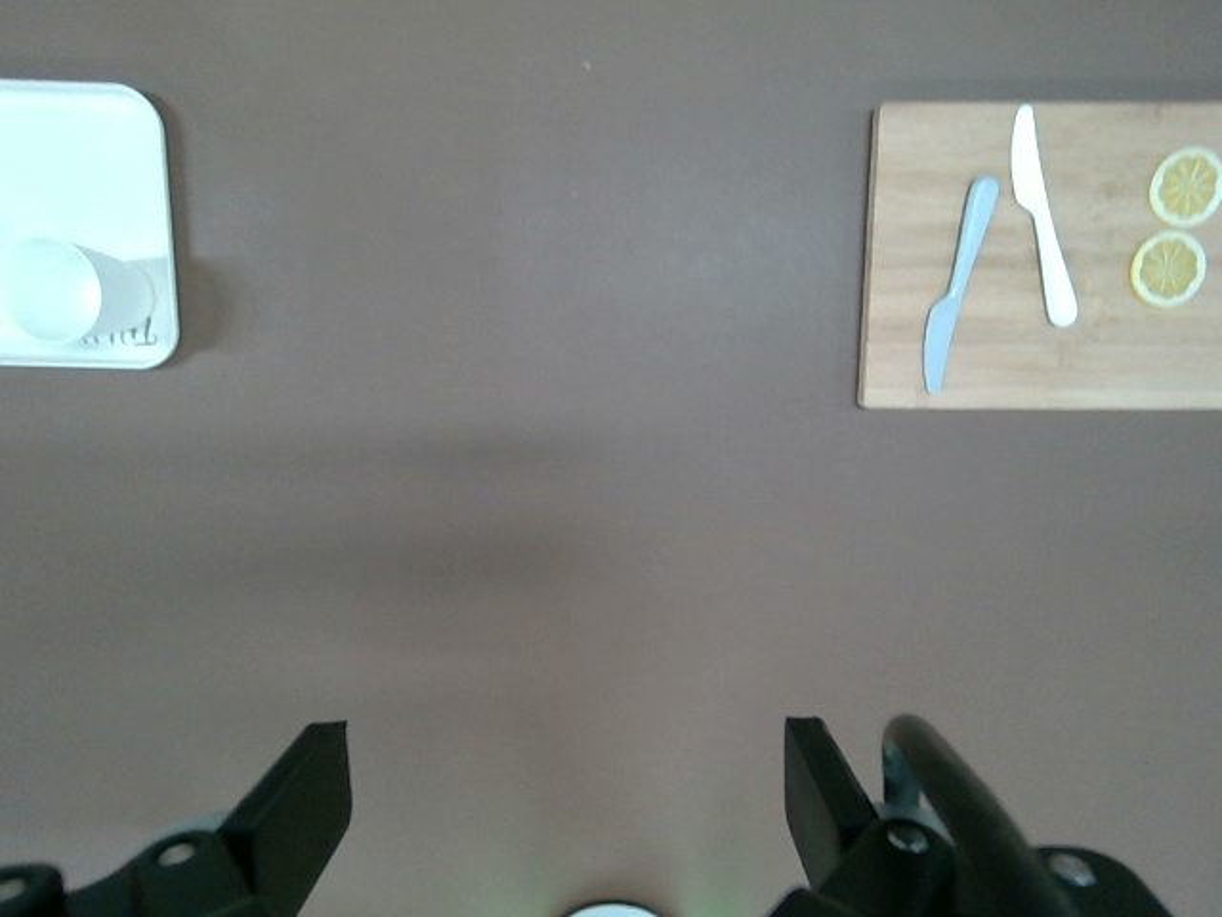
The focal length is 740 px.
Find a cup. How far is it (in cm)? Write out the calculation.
Location: (65, 291)
Edges: (76, 245), (76, 339)
Size in the image = 339 - 245 = 94 px
Physical size ≈ 7.3 cm
Depth = focal length · physical size / size in the image = 740 · 7.3 / 94 = 57.5 cm
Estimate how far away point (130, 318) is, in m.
0.601
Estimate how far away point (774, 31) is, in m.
0.578
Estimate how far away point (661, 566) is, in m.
0.652
